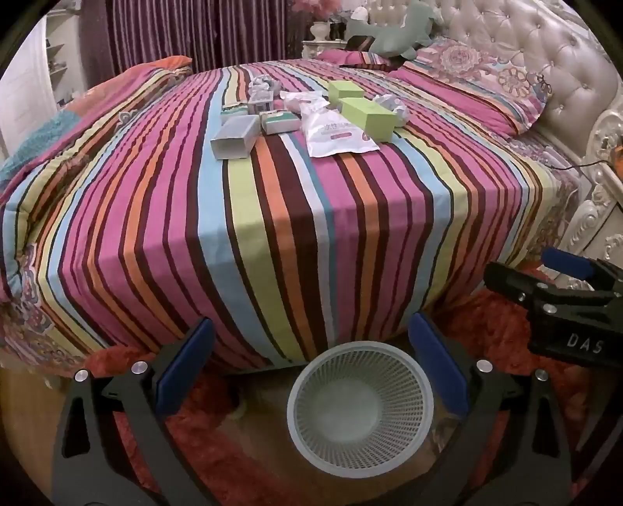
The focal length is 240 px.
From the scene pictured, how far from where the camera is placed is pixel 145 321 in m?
0.248

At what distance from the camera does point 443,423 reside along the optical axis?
410mm

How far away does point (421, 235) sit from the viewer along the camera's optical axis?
0.277 metres

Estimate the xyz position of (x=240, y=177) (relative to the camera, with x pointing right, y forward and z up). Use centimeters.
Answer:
(-8.1, 25.5, 8.6)

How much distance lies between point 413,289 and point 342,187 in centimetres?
20.9

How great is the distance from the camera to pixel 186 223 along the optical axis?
0.723 feet

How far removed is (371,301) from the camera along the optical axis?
1.100 feet

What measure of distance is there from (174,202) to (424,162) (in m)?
0.323

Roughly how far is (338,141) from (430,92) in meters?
0.700

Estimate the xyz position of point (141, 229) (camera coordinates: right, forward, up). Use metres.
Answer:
(-0.186, 0.214, 0.025)

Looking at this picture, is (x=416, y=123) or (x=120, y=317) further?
(x=416, y=123)

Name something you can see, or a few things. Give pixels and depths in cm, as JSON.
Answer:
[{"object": "white printed bag", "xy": [339, 134], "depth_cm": 27.6}, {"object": "grey open box", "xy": [236, 137], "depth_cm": 25.5}]

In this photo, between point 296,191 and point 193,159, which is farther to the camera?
point 193,159

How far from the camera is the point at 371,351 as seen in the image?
1.312 ft

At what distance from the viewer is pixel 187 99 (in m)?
0.531

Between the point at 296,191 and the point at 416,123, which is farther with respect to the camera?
the point at 416,123

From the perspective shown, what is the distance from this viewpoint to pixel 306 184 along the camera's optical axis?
0.824 ft

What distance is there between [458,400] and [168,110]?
2.476 feet
